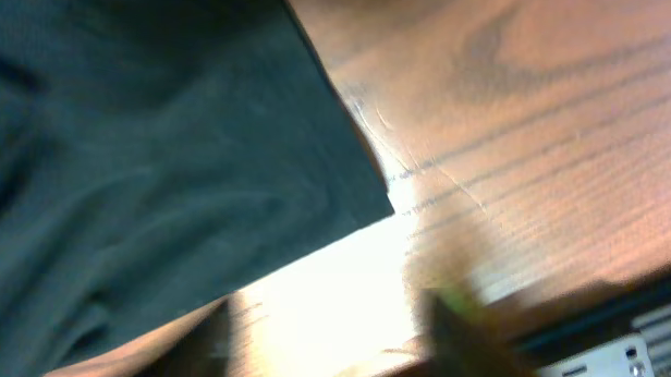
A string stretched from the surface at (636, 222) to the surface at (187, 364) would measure 25.7 cm.
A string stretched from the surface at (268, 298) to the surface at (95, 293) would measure 10.2 cm.
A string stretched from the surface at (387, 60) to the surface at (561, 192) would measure 12.6 cm.
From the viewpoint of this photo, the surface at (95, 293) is 20.6 cm away.
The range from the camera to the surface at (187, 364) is 6.1 cm.
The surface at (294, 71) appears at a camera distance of 15.9 cm.
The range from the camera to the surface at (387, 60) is 16.1 cm.
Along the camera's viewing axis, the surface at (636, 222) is 21.3 cm out.
